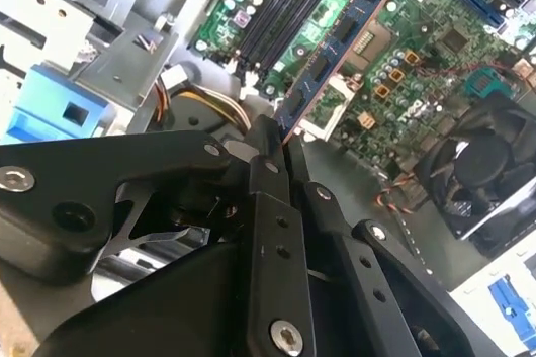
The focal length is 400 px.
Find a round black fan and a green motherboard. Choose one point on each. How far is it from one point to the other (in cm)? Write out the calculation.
Round black fan: pixel (489, 155), depth ≈ 28.9 cm
Green motherboard: pixel (423, 64), depth ≈ 35.3 cm
Offset in the image plane ≈ 8.4 cm
Depth offset = 35.3 - 28.9 = 6.4 cm
Straight-line distance = sqrt(offset in the image plane^2 + depth offset^2) = sqrt(8.4^2 + 6.4^2) = 10.6 cm
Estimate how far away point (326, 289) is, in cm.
8.5
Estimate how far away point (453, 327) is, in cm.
8.6
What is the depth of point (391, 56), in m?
0.349
